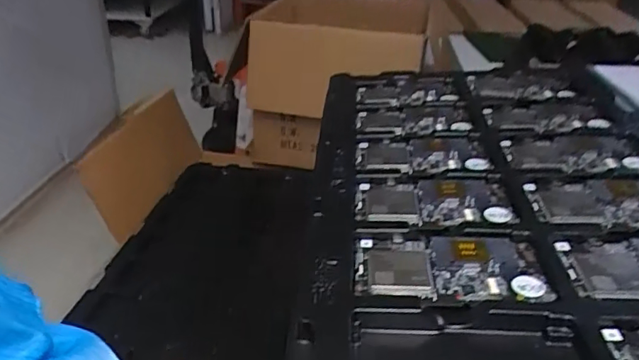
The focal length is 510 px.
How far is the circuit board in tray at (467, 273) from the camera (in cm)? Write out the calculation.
Endpoints: (355, 268), (542, 272)
Actual size ≈ 13.0 cm
Size in the image = √((542 - 355)² + (272 - 268)²) = 187 px
Depth = focal length · actual size / size in the image = 510 · 13.0 / 187 = 35.5 cm
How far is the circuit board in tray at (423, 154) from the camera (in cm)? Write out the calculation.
Endpoints: (355, 161), (490, 162)
Actual size ≈ 13.4 cm
Size in the image = √((490 - 355)² + (162 - 161)²) = 135 px
Depth = focal length · actual size / size in the image = 510 · 13.4 / 135 = 50.6 cm
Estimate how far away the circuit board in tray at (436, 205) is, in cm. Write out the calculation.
Endpoints: (355, 202), (509, 203)
Actual size ≈ 12.9 cm
Size in the image = √((509 - 355)² + (203 - 202)²) = 154 px
Depth = focal length · actual size / size in the image = 510 · 12.9 / 154 = 42.7 cm
